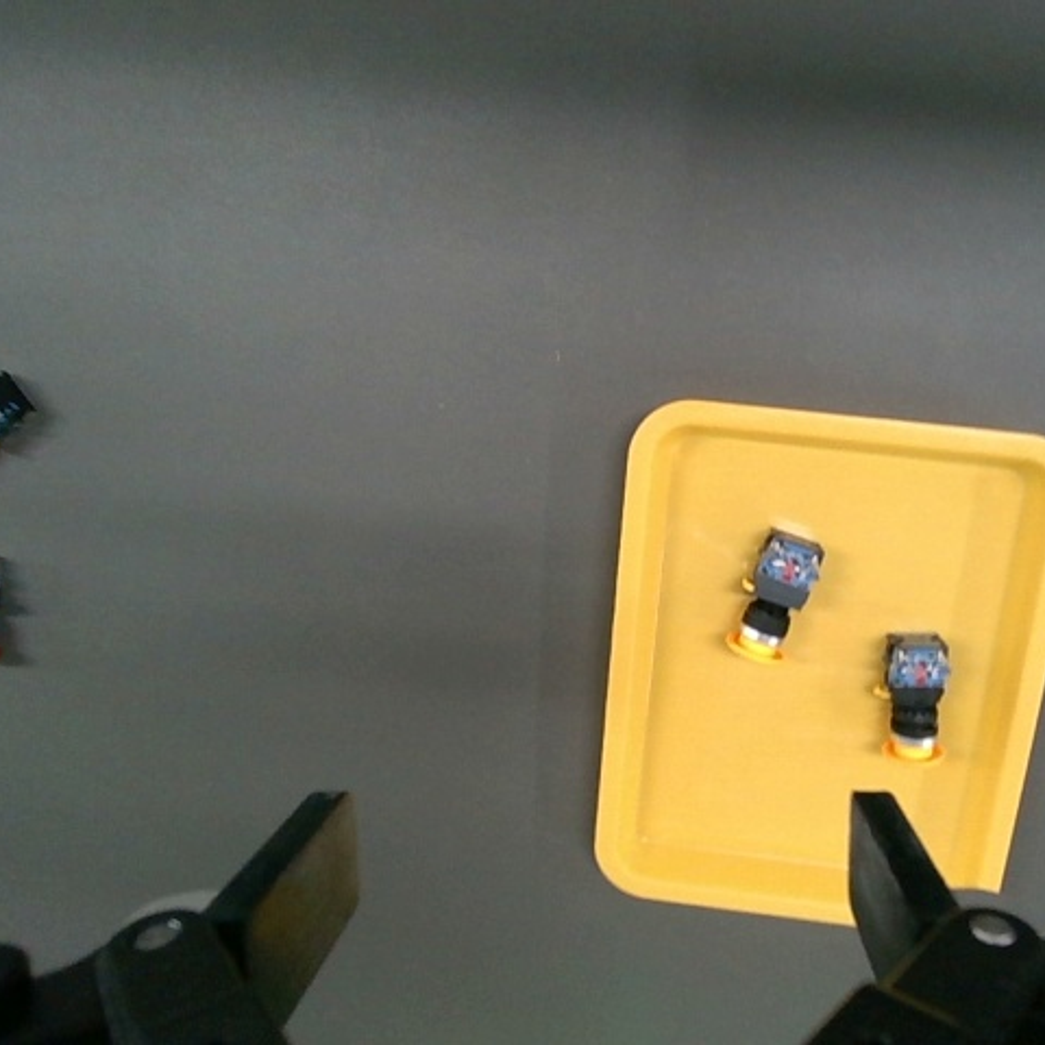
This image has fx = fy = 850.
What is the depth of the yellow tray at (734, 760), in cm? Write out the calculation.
True span ≈ 26.7 cm
Edges: (611, 645), (1042, 690)
Span in the image = √((1042 - 611)² + (690 - 645)²) = 433 px
Depth = focal length · true span / span in the image = 850 · 26.7 / 433 = 52.4 cm
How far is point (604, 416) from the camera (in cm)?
52.9
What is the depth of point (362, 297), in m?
0.527
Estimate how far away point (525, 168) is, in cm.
50.1
